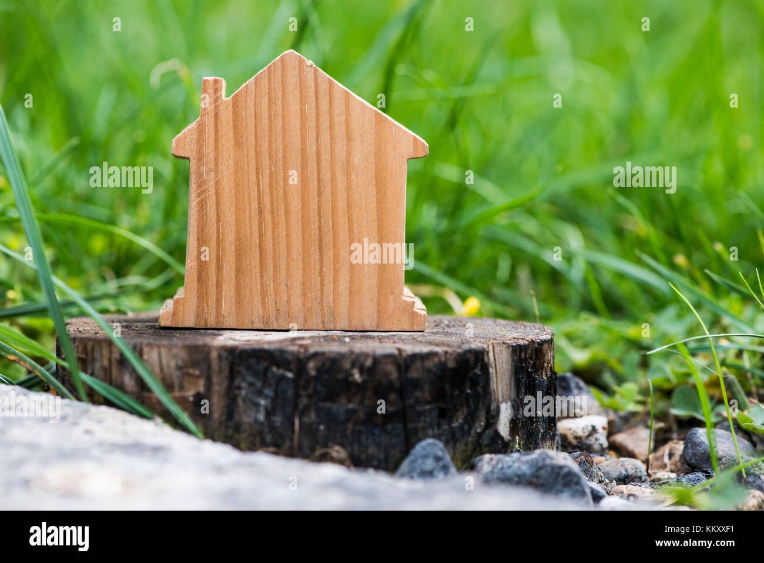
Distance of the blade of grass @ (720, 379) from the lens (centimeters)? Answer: 32.5 cm
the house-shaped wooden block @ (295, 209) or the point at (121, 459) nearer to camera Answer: the point at (121, 459)
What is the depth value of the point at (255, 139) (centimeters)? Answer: 34.0 cm
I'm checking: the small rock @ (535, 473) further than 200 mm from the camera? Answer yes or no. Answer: yes
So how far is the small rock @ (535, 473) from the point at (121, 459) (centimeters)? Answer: 11.1 cm
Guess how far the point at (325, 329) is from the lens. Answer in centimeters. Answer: 34.5 cm
